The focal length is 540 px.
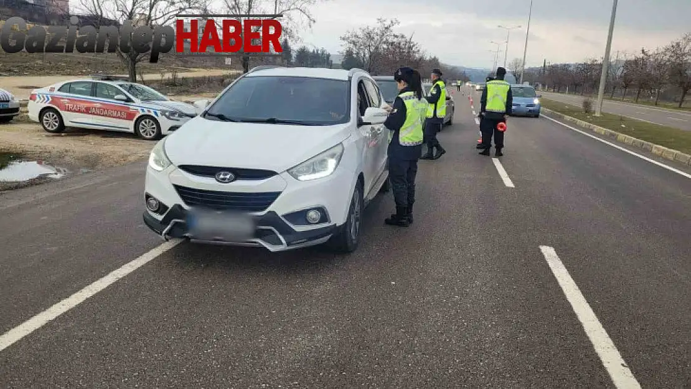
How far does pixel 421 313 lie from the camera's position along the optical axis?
3889 mm

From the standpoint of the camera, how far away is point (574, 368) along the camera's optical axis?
3207mm

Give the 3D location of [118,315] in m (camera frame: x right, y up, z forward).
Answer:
(-1.57, -0.84, 3.72)

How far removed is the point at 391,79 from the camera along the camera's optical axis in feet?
43.9

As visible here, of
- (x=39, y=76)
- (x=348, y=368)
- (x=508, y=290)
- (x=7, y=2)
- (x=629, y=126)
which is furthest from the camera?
(x=7, y=2)

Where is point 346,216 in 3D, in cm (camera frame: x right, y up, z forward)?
(1, -19, 468)

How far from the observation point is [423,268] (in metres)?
4.82

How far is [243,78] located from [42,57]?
4827 centimetres

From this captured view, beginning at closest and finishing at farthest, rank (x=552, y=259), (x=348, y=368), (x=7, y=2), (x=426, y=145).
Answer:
1. (x=348, y=368)
2. (x=552, y=259)
3. (x=426, y=145)
4. (x=7, y=2)

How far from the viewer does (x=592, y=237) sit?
19.5 feet

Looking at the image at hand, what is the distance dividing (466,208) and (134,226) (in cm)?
408

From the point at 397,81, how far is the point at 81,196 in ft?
15.0

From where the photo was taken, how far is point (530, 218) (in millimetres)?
6645

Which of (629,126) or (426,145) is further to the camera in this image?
(629,126)

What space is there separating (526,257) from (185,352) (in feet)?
10.9

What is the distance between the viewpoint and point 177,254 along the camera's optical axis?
16.2 feet

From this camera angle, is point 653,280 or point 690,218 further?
point 690,218

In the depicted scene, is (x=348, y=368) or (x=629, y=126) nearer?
(x=348, y=368)

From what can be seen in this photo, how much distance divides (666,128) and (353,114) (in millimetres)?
19021

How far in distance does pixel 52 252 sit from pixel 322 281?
2.59 metres

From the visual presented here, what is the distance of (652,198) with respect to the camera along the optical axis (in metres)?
8.12

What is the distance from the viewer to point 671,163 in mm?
12109

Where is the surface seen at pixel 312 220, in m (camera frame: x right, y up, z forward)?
(-0.27, -0.21, 4.36)
